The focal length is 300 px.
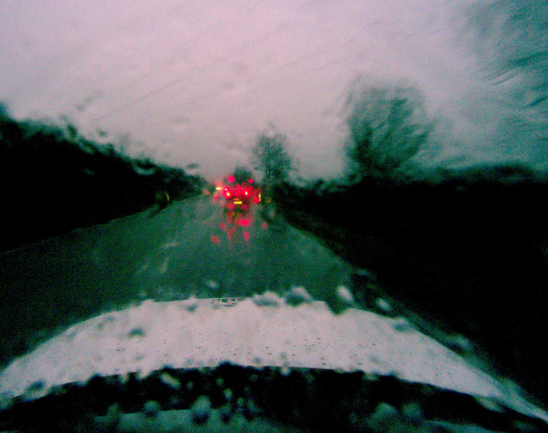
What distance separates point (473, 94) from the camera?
9.21m

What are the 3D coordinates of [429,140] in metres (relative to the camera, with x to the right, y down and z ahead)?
(6.67, -3.35, 13.98)

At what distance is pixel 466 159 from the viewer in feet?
32.9

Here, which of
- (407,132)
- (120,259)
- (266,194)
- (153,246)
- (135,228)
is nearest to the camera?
(120,259)

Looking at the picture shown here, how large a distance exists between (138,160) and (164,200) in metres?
9.96

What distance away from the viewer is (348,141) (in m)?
17.0

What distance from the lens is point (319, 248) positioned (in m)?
7.64

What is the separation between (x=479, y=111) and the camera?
874 cm

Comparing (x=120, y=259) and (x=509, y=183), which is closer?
(x=120, y=259)

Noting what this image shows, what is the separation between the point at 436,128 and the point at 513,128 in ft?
23.7

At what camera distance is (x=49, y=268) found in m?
5.52

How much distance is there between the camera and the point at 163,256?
6767mm

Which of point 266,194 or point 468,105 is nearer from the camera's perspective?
point 468,105

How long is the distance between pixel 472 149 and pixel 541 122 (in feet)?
7.82

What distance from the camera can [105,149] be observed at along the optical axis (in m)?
23.4

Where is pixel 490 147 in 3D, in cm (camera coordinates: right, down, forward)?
(652, -214, 1007)

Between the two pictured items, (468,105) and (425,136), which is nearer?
(468,105)

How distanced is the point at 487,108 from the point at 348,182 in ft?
30.2

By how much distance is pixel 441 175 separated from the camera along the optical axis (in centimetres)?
1111

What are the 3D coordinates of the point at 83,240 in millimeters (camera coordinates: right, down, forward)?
(-5887, 751, 8550)

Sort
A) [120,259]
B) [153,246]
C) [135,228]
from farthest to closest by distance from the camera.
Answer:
[135,228] > [153,246] > [120,259]

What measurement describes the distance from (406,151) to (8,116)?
1894cm

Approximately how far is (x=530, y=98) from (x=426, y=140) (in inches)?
222
